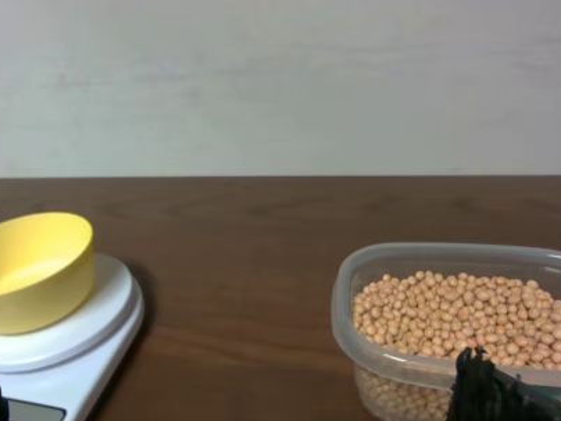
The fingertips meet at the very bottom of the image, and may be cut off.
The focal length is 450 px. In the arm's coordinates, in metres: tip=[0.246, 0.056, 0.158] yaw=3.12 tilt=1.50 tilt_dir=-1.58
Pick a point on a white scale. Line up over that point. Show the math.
White scale: pixel (54, 361)
Going straight down, the gripper lands: below the image
Gap right in the image ≈ -0.132 m
Gap up in the image ≈ 0.163 m
Image right, in the arm's axes = (cos(yaw), sin(yaw)) = (cos(3.12), sin(3.12)) = (-1.000, 0.022)
Image up, in the arm's axes = (-sin(yaw), cos(yaw)) = (-0.022, -1.000)
Move = gap right * image right + gap up * image up = -0.132 * (-1.000, 0.022) + 0.163 * (-0.022, -1.000) = (0.128, -0.166) m
Goal = tip + move = (0.246, 0.056) + (0.128, -0.166) = (0.374, -0.110) m
Distance to move = sqrt(0.128^2 + (-0.166)^2) = 0.210 m
Lined up before moving (within 0.02 m)? 0.210 >= 0.02, so no
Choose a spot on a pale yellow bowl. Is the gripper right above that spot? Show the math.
Pale yellow bowl: pixel (15, 275)
Going straight down, the gripper lands: below the image
Gap right in the image ≈ -0.191 m
Gap up in the image ≈ 0.254 m
Image right, in the arm's axes = (cos(yaw), sin(yaw)) = (cos(3.12), sin(3.12)) = (-1.000, 0.022)
Image up, in the arm's axes = (-sin(yaw), cos(yaw)) = (-0.022, -1.000)
Move = gap right * image right + gap up * image up = -0.191 * (-1.000, 0.022) + 0.254 * (-0.022, -1.000) = (0.185, -0.258) m
Goal = tip + move = (0.246, 0.056) + (0.185, -0.258) = (0.431, -0.202) m
Distance to move = sqrt(0.185^2 + (-0.258)^2) = 0.317 m
Lined up (within 0.02 m)? 0.317 >= 0.02, so no
